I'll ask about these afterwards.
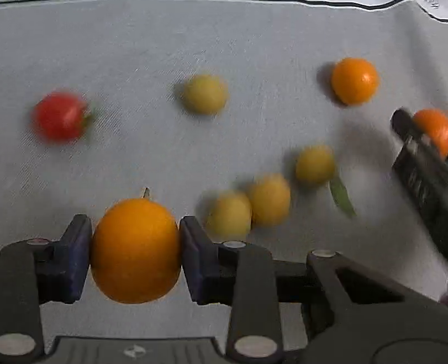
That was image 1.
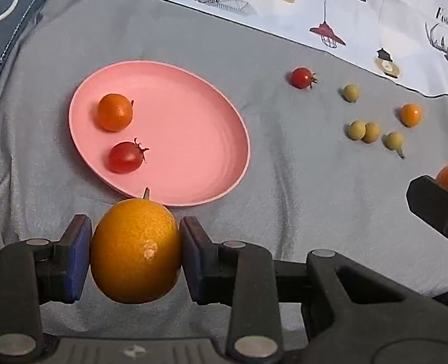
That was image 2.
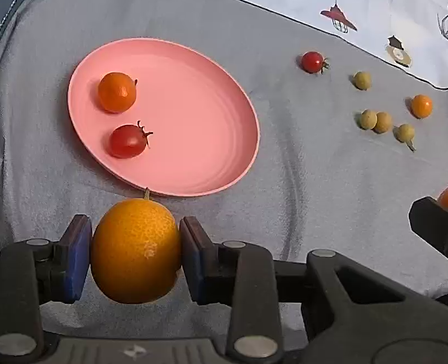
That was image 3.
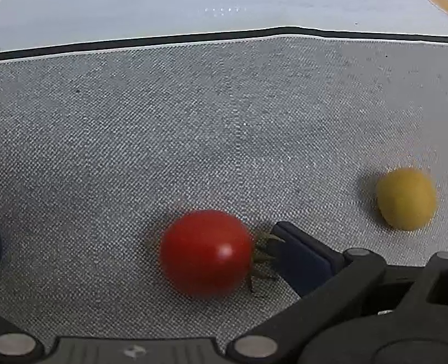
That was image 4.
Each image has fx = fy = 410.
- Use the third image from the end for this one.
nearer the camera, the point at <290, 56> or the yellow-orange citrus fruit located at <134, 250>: The yellow-orange citrus fruit located at <134, 250>
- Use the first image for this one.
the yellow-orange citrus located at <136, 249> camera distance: 12.7 centimeters
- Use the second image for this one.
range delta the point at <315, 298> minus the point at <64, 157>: -28.8 centimeters
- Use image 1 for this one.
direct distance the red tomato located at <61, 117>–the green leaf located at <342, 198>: 19.7 centimeters
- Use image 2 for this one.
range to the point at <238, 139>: 47.0 centimeters
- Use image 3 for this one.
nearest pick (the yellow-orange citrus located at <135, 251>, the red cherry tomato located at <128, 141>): The yellow-orange citrus
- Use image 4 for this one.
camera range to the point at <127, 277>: 14.5 centimeters
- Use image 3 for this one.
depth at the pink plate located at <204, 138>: 42.4 centimeters
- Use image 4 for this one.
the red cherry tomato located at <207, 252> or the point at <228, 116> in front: The red cherry tomato located at <207, 252>
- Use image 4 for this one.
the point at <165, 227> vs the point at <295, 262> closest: The point at <295, 262>
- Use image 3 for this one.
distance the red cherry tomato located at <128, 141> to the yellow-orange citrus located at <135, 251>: 24.7 centimeters
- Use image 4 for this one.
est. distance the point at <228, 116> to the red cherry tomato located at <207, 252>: 6.7 centimeters
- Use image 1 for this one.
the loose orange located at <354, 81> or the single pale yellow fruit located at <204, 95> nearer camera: The single pale yellow fruit
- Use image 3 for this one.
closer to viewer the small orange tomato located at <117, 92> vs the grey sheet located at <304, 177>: The small orange tomato
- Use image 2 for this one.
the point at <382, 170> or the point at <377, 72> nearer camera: The point at <382, 170>
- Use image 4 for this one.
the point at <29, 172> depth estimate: 15.0 centimeters
